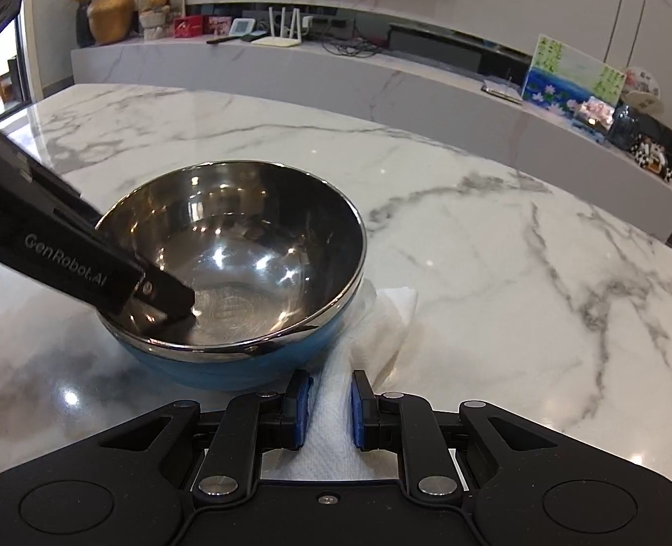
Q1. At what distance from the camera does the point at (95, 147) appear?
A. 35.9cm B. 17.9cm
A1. A. 35.9cm

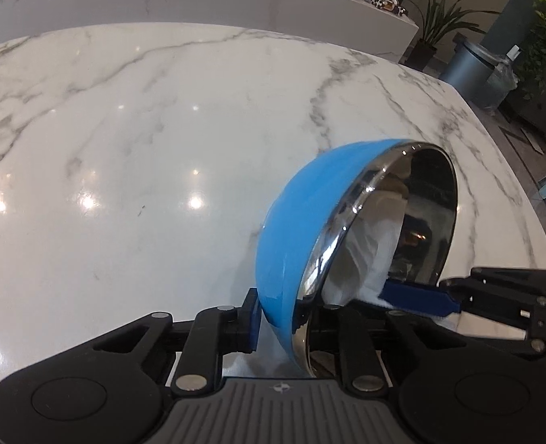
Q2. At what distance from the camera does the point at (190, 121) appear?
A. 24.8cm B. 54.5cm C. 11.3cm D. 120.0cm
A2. A. 24.8cm

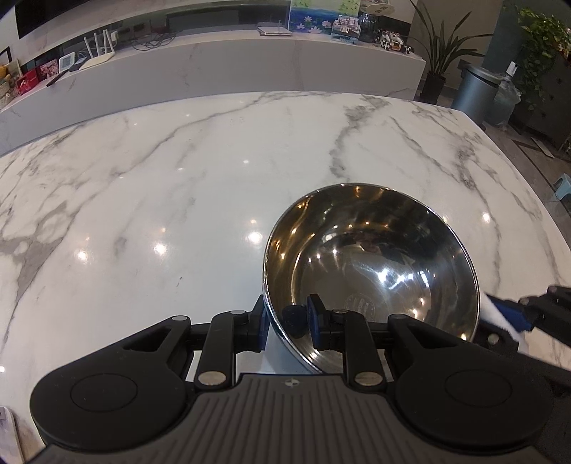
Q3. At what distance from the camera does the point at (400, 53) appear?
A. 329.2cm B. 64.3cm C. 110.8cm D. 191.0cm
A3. C. 110.8cm

